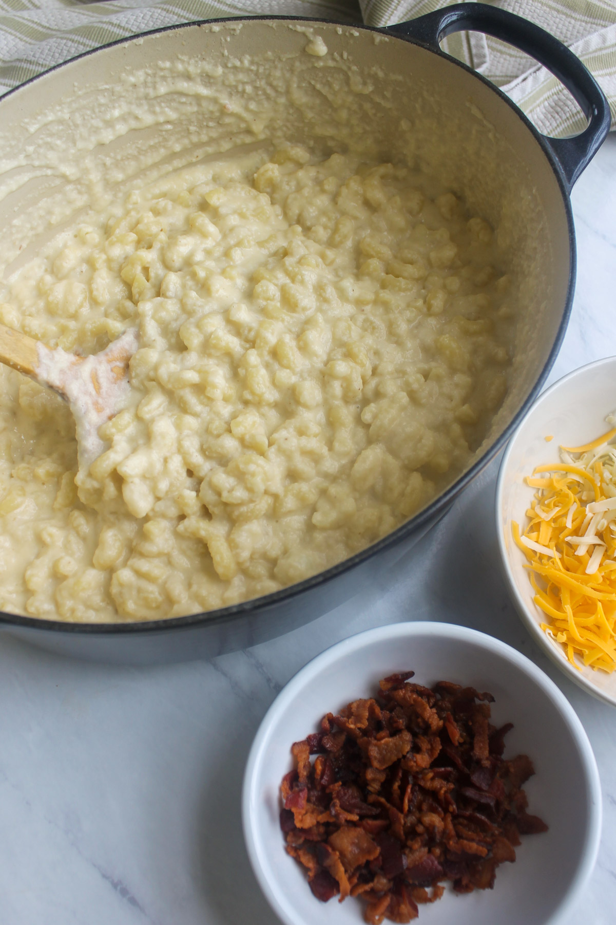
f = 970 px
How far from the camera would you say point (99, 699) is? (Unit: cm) 39.7 cm.
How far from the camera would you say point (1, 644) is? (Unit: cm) 40.7 cm.
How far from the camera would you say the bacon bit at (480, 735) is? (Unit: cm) 36.1 cm.
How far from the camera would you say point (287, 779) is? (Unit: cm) 35.6 cm.
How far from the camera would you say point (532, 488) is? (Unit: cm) 40.5 cm.
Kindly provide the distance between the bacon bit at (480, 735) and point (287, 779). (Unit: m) 0.073 m.
